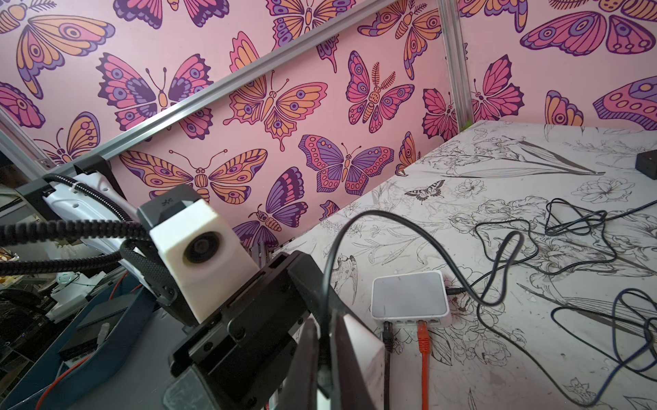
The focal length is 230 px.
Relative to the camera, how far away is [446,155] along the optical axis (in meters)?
0.61

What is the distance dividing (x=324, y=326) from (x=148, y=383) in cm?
55.8

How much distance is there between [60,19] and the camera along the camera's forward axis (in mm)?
441

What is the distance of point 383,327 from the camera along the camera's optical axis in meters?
0.33

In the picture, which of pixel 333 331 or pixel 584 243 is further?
pixel 584 243

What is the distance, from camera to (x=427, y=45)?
64.2cm

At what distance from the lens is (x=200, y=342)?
0.507ft

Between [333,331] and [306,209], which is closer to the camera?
[333,331]

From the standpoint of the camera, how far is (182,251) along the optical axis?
0.11 meters

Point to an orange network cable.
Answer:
(423, 341)

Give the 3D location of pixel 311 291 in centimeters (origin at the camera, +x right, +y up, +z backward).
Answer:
(-0.7, -5.7, -15.4)

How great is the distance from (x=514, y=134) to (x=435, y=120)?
221 millimetres

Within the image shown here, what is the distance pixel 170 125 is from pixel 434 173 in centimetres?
64.0

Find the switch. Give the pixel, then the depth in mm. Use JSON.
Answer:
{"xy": [409, 297], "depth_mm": 326}

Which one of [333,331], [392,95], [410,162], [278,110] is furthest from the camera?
[410,162]

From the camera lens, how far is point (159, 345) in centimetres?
50.8

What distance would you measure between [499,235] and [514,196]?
9.7 centimetres

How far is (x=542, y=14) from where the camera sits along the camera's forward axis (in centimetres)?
46.1

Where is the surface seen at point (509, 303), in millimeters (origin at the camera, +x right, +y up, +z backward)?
(231, -120, -286)
